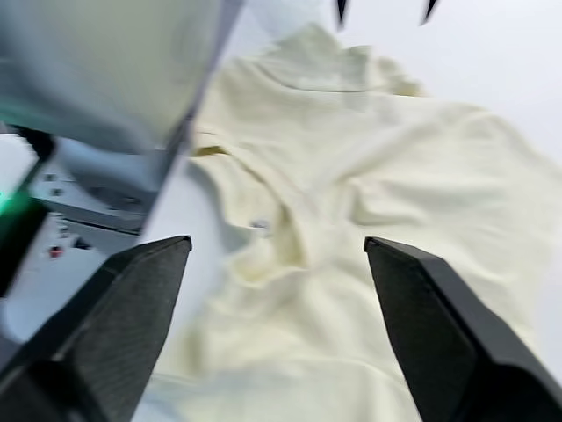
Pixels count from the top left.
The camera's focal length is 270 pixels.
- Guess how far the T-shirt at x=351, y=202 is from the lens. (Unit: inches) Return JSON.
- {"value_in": 9.0}
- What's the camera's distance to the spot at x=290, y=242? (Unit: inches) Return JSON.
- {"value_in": 7.9}
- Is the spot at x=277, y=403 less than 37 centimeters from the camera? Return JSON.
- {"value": true}
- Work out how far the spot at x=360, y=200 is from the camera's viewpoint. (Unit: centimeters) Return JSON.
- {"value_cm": 23.2}
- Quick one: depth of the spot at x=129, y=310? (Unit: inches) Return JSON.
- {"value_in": 2.5}
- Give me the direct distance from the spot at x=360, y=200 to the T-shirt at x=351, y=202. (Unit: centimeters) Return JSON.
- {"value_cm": 0.9}
